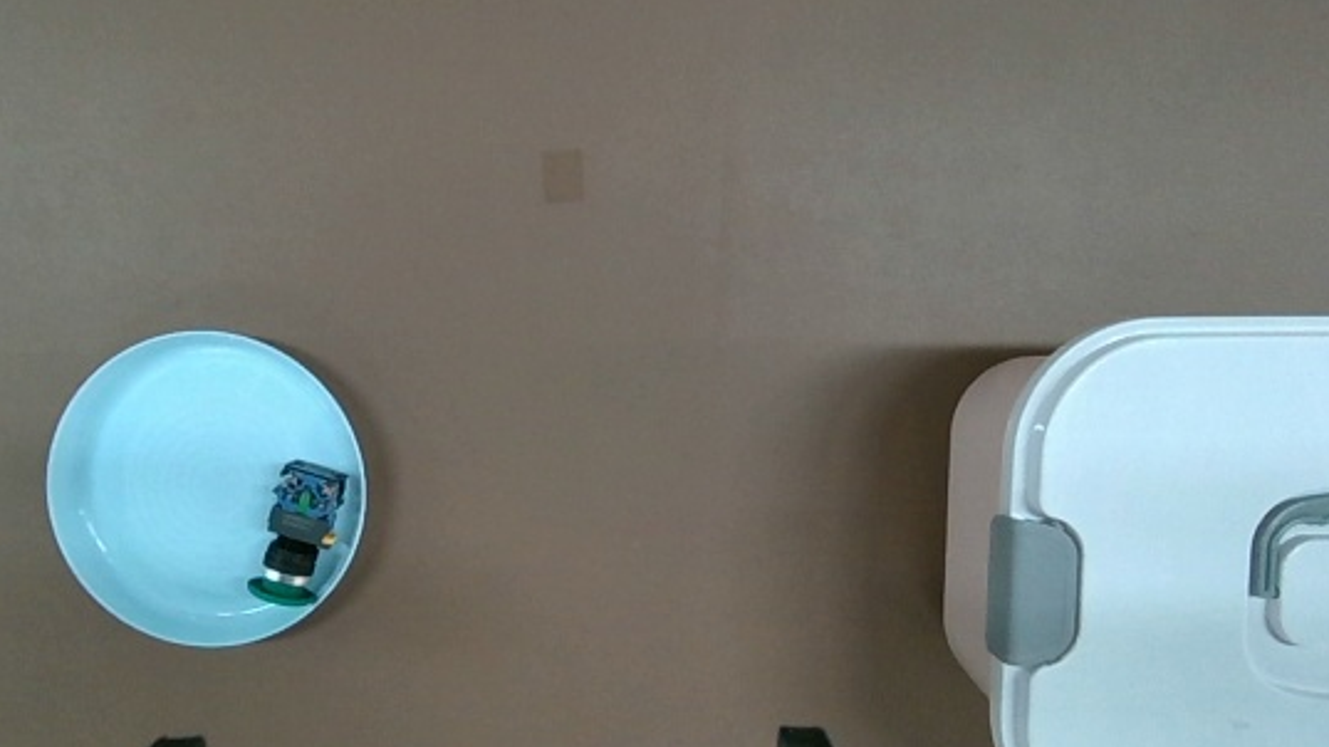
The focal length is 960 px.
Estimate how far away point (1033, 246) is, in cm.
55.6
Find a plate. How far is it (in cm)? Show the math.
Location: (174, 439)
Endpoints: (48, 489), (365, 489)
Size in the image = 365 − 48 = 317 px
True size ≈ 18.3 cm
Depth = focal length × true size / size in the image = 960 × 18.3 / 317 = 55.4 cm
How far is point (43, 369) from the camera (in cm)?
56.6
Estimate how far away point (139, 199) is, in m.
0.559
